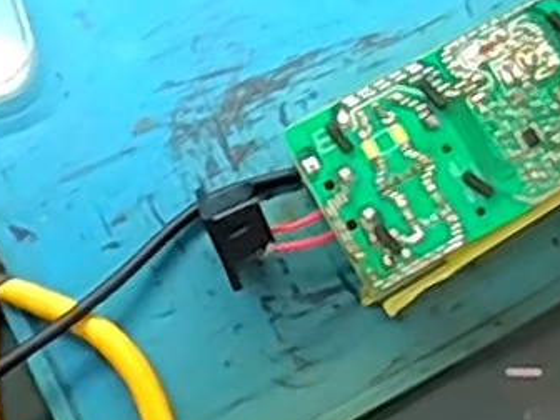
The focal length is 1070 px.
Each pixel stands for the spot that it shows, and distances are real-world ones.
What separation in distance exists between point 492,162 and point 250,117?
3.23 inches

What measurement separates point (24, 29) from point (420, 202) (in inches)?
5.81

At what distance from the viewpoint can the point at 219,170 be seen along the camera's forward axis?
1.131 ft

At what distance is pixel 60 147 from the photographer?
1.143 ft

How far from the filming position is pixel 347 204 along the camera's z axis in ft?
1.030

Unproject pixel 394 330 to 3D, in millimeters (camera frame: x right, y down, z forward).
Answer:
(35, 37, 328)

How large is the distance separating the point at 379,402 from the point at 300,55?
0.383 feet

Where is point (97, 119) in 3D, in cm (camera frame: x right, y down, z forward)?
(-5.9, -3.0, 35.1)

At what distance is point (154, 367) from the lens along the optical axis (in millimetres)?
324

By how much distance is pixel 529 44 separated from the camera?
1.057ft

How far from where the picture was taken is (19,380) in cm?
32.6

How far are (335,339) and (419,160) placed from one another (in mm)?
60

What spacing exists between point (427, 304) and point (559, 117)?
0.070 meters

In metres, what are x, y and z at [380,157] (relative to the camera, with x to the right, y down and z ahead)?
(0.030, -0.016, 0.316)

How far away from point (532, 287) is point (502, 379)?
30mm

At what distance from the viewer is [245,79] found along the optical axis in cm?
35.4

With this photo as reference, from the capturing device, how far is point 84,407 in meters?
0.323

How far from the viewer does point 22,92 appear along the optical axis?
35.5cm
